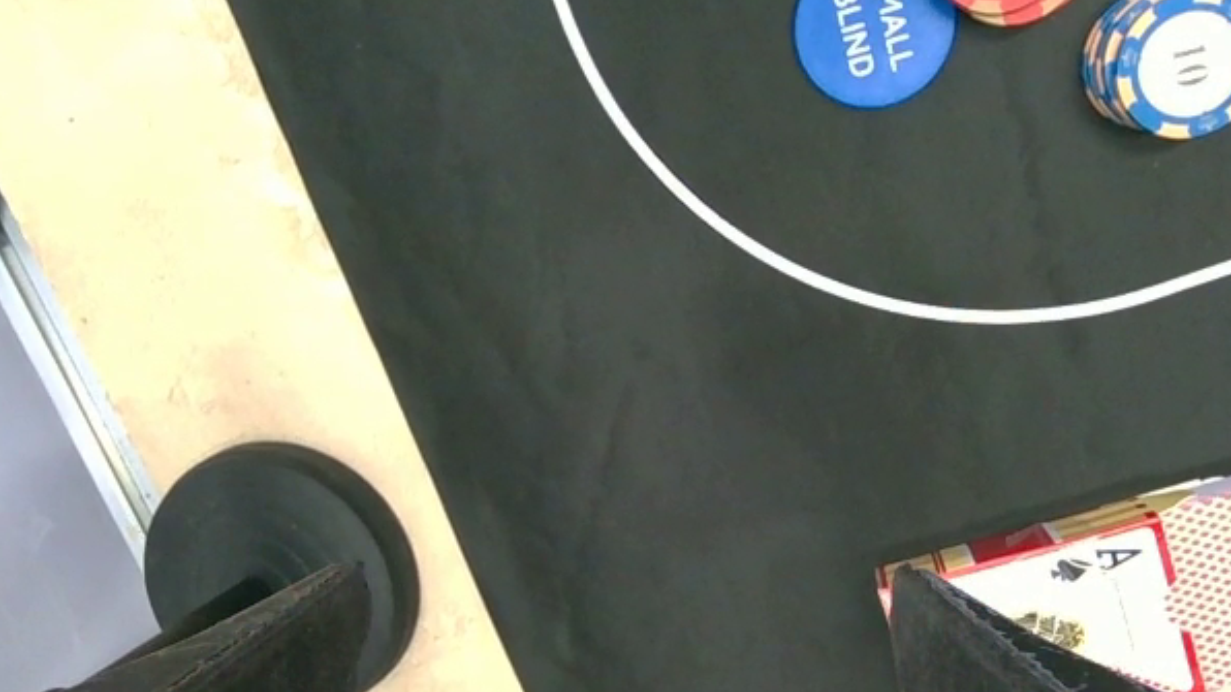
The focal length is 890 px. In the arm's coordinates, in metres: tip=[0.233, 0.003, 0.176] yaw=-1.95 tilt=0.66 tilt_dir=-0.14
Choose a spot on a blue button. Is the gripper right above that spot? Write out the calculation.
Blue button: pixel (874, 23)
Where the gripper would land: (734, 413)
Offset right in the image: about 0.041 m
Offset up in the image: about 0.124 m
Image right, in the arm's axes = (cos(yaw), sin(yaw)) = (cos(-1.95), sin(-1.95)) = (-0.370, -0.929)
Image up, in the arm's axes = (-sin(yaw), cos(yaw)) = (0.929, -0.370)
Move = offset right * image right + offset up * image up = 0.041 * (-0.370, -0.929) + 0.124 * (0.929, -0.370) = (0.100, -0.084) m
Goal = tip + move = (0.233, 0.003) + (0.100, -0.084) = (0.333, -0.081) m
Length of the move = sqrt(0.100^2 + (-0.084)^2) = 0.131 m
Lined up (within 0.02 m)? 0.131 >= 0.02, so no
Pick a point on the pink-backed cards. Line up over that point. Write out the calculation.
Pink-backed cards: pixel (1213, 575)
Where the gripper would land: (734, 413)
Offset right in the image: about 0.156 m
Offset up in the image: about -0.042 m
Image right, in the arm's axes = (cos(yaw), sin(yaw)) = (cos(-1.95), sin(-1.95)) = (-0.370, -0.929)
Image up, in the arm's axes = (-sin(yaw), cos(yaw)) = (0.929, -0.370)
Move = offset right * image right + offset up * image up = 0.156 * (-0.370, -0.929) + (-0.042) * (0.929, -0.370) = (-0.097, -0.129) m
Goal = tip + move = (0.233, 0.003) + (-0.097, -0.129) = (0.136, -0.126) m
Length of the move = sqrt((-0.097)^2 + (-0.129)^2) = 0.161 m
Lined up before the move (within 0.02 m)? 0.161 >= 0.02, so no
